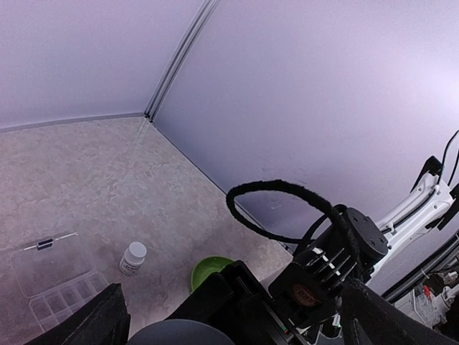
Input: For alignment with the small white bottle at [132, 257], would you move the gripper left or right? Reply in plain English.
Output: Hmm, left.
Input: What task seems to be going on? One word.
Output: Manipulation
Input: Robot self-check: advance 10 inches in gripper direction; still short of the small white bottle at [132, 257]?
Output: No
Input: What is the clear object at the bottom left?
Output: A clear plastic compartment box
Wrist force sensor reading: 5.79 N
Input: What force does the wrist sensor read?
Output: The wrist force sensor reads 5.79 N.
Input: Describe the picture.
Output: A black robot gripper hovers over a pale surface with a white bottle, a green bowl and a clear compartmented container, enclosed by plain light-coloured panels.
